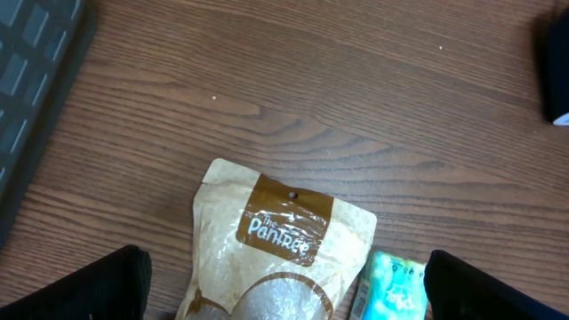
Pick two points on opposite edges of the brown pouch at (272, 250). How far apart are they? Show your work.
Physical span ≈ 14.2 cm
Edges: (193, 238), (364, 265)
Span in pixels = sqrt((364 - 193)^2 + (265 - 238)^2) = 173 px
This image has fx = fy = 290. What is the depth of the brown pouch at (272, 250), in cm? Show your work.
Distance from the camera = focal length * physical span / span in pixels = 290 * 14.2 / 173 = 23.8 cm
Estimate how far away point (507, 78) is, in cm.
30.4
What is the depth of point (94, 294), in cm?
7.1
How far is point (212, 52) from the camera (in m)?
0.277
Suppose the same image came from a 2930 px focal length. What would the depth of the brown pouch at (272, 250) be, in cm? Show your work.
Distance from the camera = focal length * physical span / span in pixels = 2930 * 14.2 / 173 = 240.5 cm
